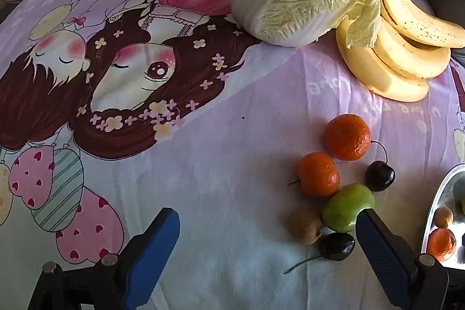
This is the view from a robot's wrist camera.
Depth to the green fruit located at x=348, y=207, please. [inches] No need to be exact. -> approx. 6 inches
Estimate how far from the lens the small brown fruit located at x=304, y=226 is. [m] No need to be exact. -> approx. 0.16 meters
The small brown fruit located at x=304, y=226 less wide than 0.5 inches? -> no
